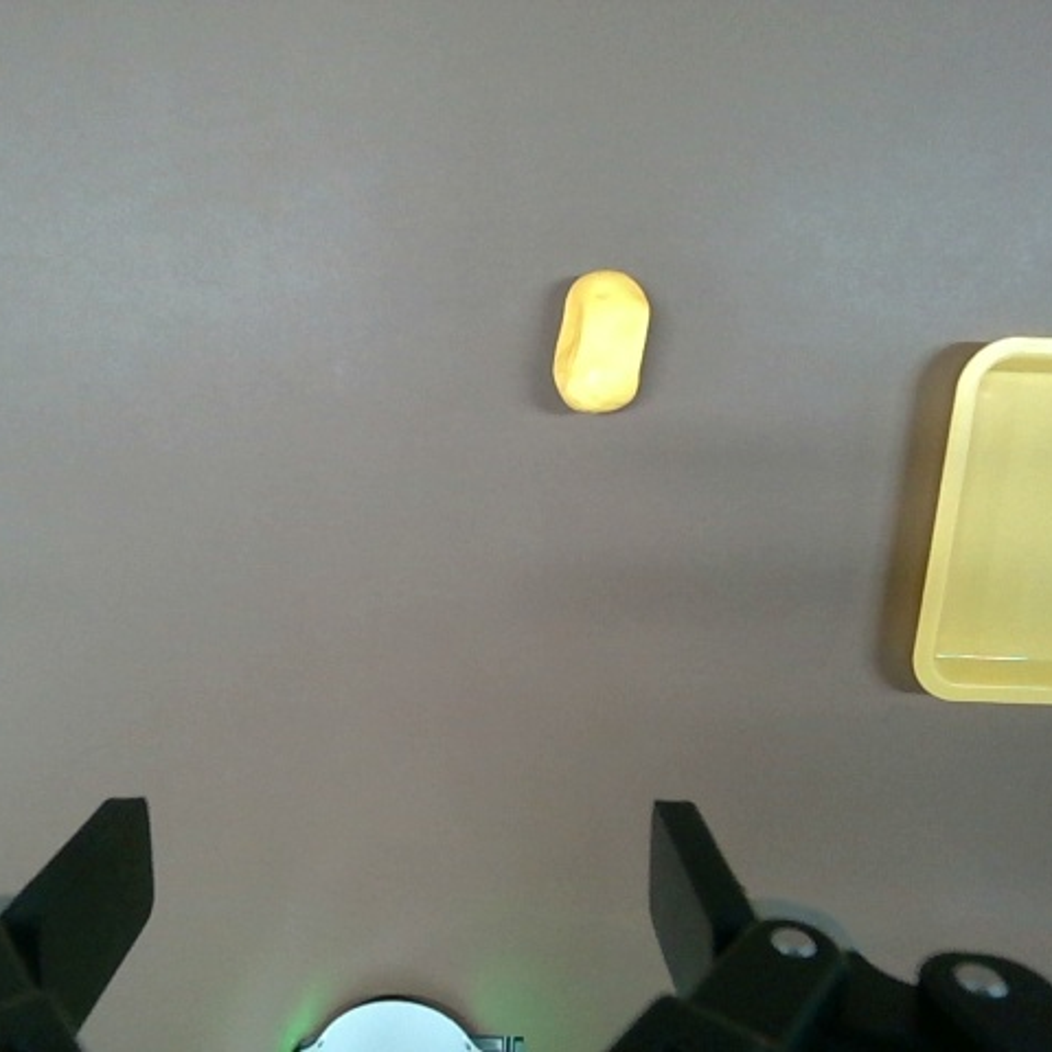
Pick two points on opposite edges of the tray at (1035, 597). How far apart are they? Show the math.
Physical size ≈ 26.0 cm
Edge pixels: (1032, 338), (1032, 702)
Size in the image = 702 − 338 = 364 px
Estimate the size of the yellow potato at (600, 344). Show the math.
Physical size ≈ 8.8 cm
Edge pixels: (590, 410), (613, 272)
Size in the image = √((613 − 590)² + (410 − 272)²) = 140 px
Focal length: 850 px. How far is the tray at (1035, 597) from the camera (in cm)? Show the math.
Depth = focal length × physical size ÷ size in the image = 850 × 26.0 ÷ 364 = 60.7 cm
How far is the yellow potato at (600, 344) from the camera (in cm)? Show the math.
Depth = focal length × physical size ÷ size in the image = 850 × 8.8 ÷ 140 = 53.4 cm
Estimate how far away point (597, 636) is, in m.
0.624
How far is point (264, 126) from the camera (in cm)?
55.3
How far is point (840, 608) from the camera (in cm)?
61.4
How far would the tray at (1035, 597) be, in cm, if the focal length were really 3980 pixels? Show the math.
Depth = focal length × physical size ÷ size in the image = 3980 × 26.0 ÷ 364 = 284.3 cm
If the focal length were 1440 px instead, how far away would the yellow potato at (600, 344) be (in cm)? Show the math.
Depth = focal length × physical size ÷ size in the image = 1440 × 8.8 ÷ 140 = 90.5 cm
